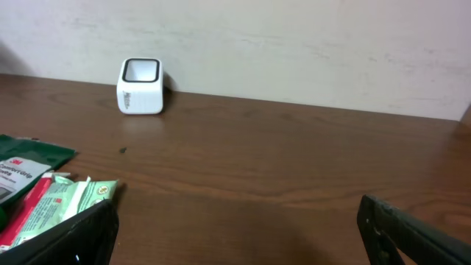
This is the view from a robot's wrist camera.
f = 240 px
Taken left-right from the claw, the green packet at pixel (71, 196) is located 0.186 m left.
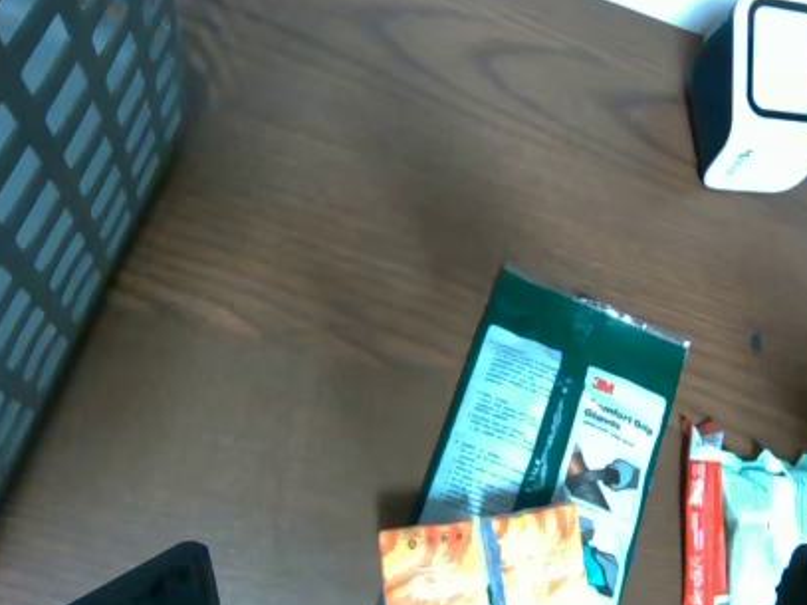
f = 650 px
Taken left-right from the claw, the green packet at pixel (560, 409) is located 0.042 m right.
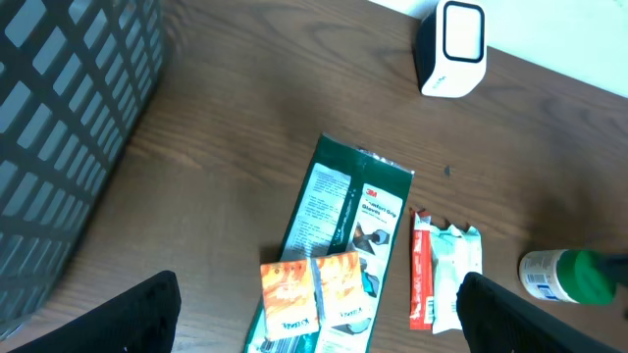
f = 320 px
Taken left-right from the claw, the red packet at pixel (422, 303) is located 0.132 m right.
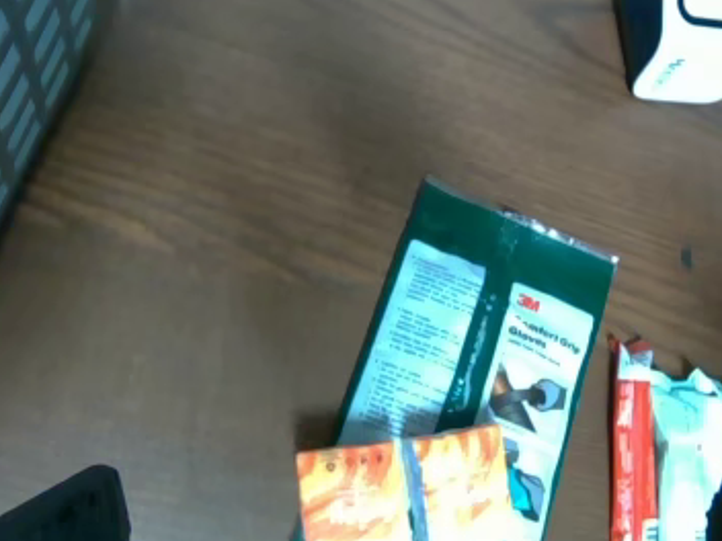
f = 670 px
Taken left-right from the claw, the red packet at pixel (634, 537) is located 0.132 m right.
